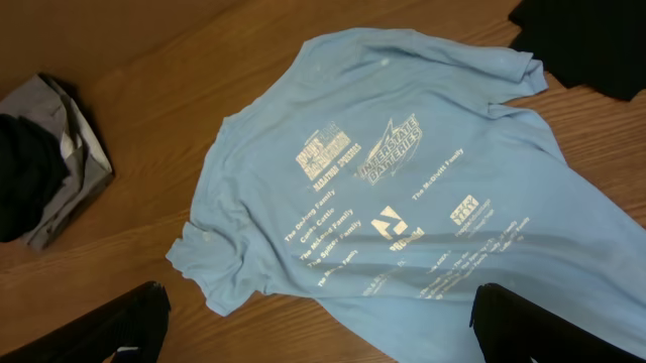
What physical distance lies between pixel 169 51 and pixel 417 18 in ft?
1.637

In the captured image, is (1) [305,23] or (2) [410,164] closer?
(2) [410,164]

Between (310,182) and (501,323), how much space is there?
449mm

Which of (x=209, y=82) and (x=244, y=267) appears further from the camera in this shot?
(x=209, y=82)

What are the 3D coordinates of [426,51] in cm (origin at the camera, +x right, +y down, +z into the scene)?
(16.1, -19.4, 49.4)

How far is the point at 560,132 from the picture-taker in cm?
41.9

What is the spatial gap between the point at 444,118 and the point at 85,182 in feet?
2.229

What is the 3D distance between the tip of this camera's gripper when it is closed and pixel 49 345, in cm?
6.1

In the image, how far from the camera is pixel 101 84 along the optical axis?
2.414 ft

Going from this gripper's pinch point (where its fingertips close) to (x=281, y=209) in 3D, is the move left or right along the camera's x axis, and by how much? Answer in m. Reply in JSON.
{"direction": "left", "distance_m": 0.063}

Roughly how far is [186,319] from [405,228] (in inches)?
15.81

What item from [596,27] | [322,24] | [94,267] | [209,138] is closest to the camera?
[596,27]

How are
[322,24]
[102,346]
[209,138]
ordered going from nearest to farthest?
[102,346], [322,24], [209,138]

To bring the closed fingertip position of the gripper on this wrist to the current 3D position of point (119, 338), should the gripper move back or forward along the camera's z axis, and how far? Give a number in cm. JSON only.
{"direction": "back", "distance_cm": 2.1}

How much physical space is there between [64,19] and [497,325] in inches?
30.44

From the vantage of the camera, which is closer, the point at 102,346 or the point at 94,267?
the point at 102,346

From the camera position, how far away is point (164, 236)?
604 mm

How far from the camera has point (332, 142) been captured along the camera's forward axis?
523 millimetres

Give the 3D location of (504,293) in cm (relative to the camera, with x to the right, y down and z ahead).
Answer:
(4.7, 2.9, 8.2)

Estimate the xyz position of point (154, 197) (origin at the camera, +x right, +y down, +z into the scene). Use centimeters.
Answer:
(-31.8, 3.3, 62.7)

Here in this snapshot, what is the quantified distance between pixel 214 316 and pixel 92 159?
412 millimetres

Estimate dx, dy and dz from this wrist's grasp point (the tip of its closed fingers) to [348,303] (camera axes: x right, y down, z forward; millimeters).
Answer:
(41, 143, 377)

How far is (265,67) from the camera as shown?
0.592 meters

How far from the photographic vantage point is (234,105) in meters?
0.601

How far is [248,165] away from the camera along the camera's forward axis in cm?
56.8

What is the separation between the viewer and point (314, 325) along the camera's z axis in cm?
48.3

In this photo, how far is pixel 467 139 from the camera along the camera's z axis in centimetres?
45.5
